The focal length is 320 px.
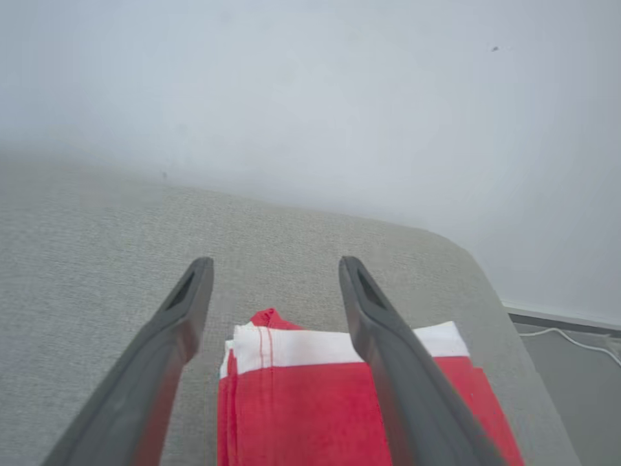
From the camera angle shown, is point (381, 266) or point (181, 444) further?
point (381, 266)

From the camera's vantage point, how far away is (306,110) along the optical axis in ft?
1.42

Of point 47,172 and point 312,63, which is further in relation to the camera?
point 312,63

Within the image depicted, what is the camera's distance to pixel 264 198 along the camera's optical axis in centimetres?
53.5

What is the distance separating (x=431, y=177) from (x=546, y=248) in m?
0.33

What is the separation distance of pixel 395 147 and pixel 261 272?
0.984ft

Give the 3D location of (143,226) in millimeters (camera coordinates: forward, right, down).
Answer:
(291, -160, -6)

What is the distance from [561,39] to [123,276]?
1.778 ft

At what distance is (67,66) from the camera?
37.2 centimetres

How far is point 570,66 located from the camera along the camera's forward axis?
15.98 inches

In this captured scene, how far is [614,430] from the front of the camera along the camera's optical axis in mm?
705

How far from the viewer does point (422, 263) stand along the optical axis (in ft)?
1.28

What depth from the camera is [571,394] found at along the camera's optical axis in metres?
0.75

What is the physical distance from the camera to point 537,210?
22.75 inches

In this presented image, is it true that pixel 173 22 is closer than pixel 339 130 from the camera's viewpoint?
Yes

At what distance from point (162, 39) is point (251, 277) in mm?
308

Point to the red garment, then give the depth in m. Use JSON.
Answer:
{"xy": [300, 401], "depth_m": 0.153}

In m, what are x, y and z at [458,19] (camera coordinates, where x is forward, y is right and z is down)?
(0.364, 0.168, -0.242)
